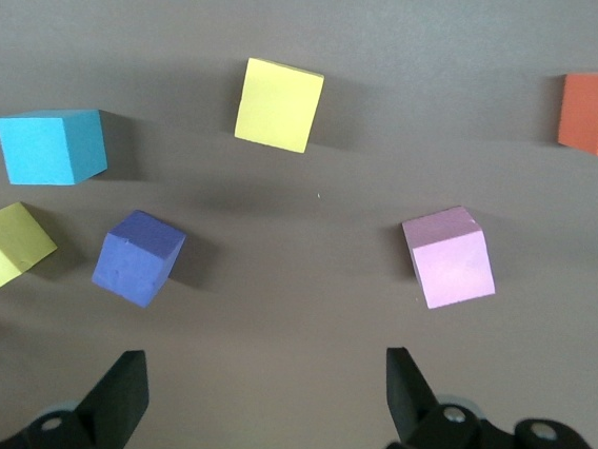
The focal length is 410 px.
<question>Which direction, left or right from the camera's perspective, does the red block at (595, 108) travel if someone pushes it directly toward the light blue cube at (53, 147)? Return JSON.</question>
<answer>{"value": "left"}</answer>
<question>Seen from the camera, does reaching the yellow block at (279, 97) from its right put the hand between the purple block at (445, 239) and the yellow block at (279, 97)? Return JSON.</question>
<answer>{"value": "yes"}</answer>
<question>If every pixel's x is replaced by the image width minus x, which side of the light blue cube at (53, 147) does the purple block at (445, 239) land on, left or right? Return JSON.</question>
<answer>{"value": "left"}</answer>
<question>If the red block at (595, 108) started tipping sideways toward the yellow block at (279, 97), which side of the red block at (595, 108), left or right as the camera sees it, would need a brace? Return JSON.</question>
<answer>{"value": "left"}</answer>
